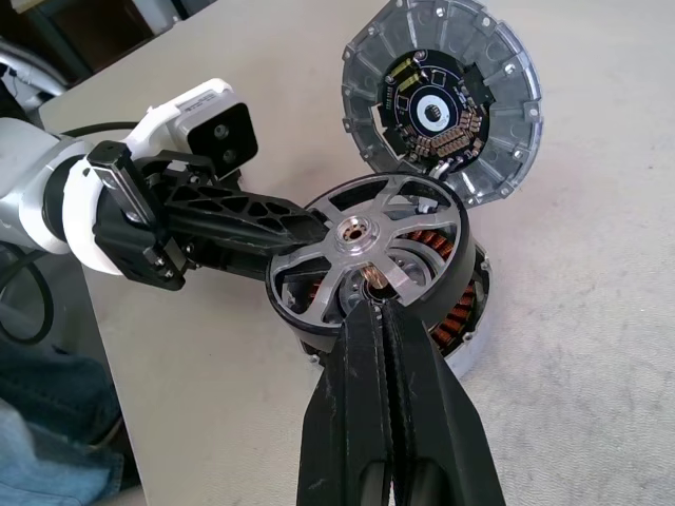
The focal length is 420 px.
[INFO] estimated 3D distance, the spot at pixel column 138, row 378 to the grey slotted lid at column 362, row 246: 16 cm
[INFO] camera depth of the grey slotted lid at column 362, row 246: 15 cm
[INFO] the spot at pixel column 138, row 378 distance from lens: 23 cm
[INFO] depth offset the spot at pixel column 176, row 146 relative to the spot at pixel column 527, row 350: 3 cm
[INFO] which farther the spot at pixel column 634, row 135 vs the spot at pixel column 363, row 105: the spot at pixel column 634, row 135
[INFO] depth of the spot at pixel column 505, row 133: 16 cm
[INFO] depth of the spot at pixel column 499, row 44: 14 cm
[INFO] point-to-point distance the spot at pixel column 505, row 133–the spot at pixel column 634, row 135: 12 cm
